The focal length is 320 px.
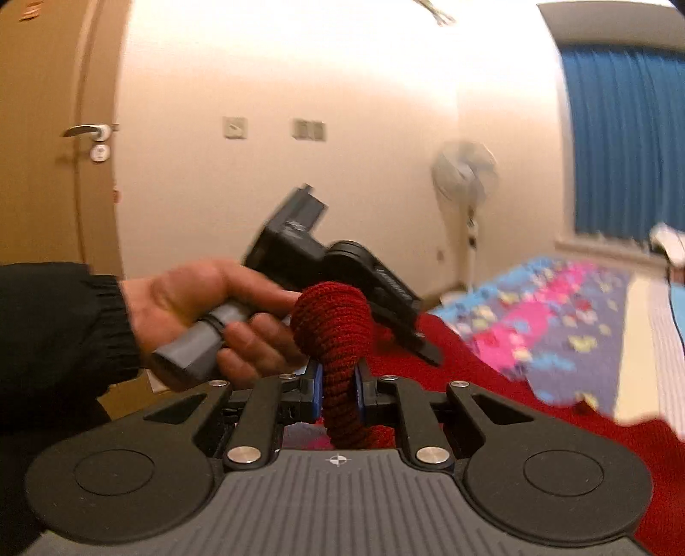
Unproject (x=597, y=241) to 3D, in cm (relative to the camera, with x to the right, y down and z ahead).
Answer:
(187.0, -33.7, 175.7)

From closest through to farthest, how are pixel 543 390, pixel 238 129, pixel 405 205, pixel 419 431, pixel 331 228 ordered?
pixel 419 431, pixel 543 390, pixel 238 129, pixel 331 228, pixel 405 205

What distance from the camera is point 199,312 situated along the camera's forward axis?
0.678ft

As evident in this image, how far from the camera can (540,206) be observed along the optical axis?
175.6 cm

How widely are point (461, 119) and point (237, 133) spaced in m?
1.67

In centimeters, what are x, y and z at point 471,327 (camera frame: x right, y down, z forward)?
(28.8, 8.8, 66.4)

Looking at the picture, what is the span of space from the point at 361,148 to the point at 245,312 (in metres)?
1.51

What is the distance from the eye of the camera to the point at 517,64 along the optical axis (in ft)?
5.10

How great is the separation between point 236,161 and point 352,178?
601 mm

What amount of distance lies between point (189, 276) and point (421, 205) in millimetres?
1885

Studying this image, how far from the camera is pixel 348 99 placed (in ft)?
4.64

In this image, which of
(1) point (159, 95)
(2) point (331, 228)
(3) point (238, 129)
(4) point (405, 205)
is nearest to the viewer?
(1) point (159, 95)

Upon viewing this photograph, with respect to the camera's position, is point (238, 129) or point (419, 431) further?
point (238, 129)

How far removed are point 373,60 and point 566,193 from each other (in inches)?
59.40

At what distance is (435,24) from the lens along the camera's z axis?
1.70 metres

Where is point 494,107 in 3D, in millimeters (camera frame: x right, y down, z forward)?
(1072, -1255, 1789)

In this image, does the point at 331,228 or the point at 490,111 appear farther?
the point at 490,111

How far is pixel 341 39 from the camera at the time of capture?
1.29m

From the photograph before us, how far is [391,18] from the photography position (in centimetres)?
145.5

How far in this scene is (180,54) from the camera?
2.876 ft

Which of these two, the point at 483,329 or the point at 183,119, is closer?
the point at 483,329

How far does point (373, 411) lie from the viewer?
0.09 m

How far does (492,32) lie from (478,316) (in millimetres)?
2233
